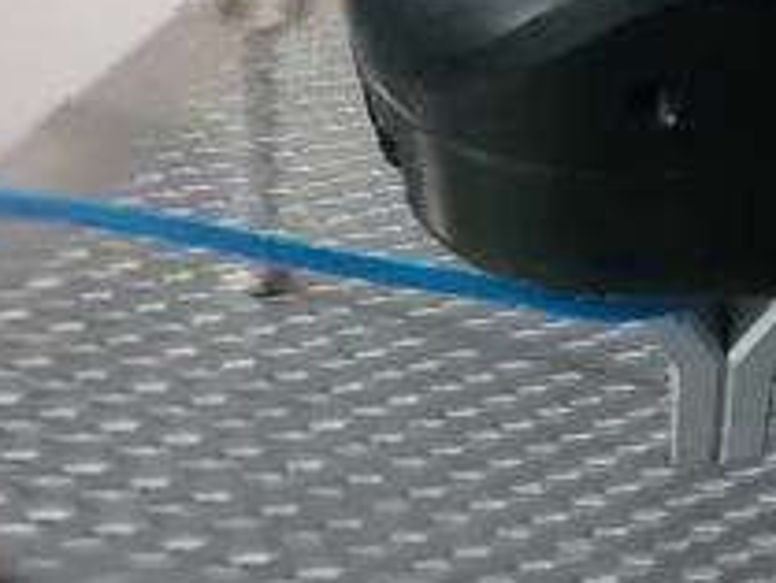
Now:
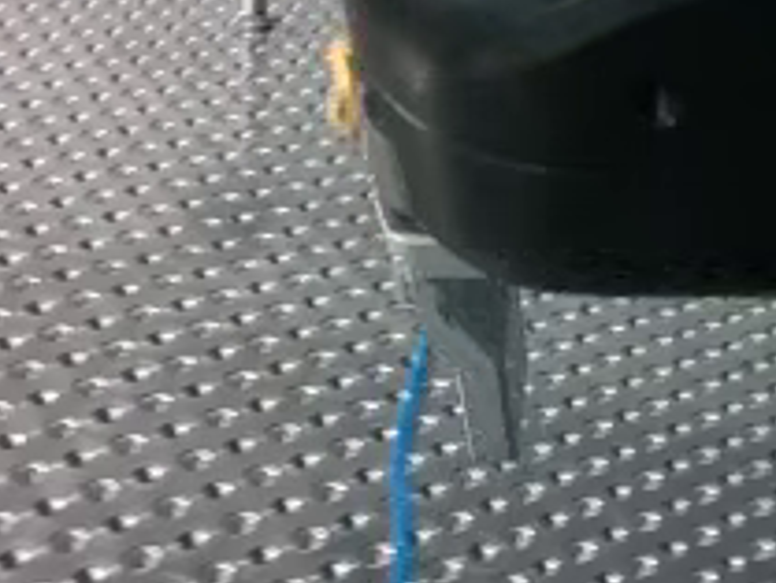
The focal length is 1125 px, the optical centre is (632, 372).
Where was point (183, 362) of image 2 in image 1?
hidden
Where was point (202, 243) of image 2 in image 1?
hidden
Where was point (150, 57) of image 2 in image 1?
hidden
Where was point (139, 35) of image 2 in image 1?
hidden
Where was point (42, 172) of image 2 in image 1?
hidden
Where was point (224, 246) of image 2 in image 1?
hidden
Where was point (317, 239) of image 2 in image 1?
out of view
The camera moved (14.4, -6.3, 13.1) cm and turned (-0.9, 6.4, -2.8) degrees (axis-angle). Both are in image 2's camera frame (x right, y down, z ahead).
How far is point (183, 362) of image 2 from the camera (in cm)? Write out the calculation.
Same point in image 1: hidden, so can't triangulate
Depth by eye ≈ 37.6 cm
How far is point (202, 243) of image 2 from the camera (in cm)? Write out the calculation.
Same point in image 1: hidden, so can't triangulate
Depth by eye ≈ 42.4 cm
